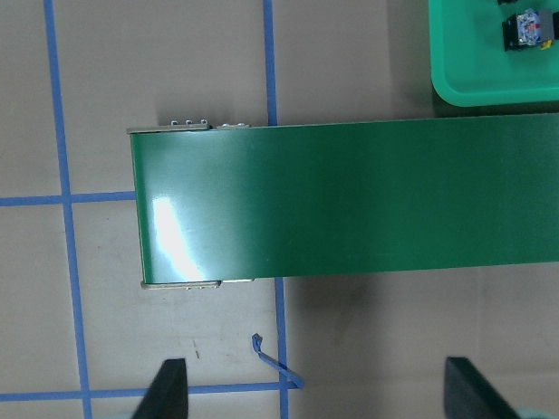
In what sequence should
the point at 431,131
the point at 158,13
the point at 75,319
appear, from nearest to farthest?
1. the point at 431,131
2. the point at 158,13
3. the point at 75,319

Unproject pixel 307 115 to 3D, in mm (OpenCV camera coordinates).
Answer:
(32, -106, 471)

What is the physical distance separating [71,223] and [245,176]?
22.6 centimetres

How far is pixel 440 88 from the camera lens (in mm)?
436

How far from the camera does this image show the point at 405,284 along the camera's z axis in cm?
49.1

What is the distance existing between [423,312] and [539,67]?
308mm

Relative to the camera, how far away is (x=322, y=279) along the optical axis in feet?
1.61

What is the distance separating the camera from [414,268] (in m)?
0.41

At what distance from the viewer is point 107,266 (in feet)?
1.61

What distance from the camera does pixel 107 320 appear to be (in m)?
0.50

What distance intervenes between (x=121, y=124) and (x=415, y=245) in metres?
0.34

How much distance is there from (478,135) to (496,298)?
0.21 metres

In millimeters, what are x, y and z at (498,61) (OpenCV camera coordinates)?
(243, -165, 460)

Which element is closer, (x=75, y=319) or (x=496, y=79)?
(x=496, y=79)

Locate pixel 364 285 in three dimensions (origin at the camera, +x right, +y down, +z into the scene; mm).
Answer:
(100, 90, 491)

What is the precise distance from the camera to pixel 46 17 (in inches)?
18.12

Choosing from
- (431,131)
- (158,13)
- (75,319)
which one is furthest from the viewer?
(75,319)

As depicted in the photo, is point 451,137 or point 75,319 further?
point 75,319

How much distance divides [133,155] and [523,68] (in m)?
0.43

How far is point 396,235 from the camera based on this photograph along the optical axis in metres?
0.41

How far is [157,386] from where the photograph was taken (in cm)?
12.4

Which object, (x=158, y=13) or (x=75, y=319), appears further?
(x=75, y=319)

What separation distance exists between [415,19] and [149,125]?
31.8cm
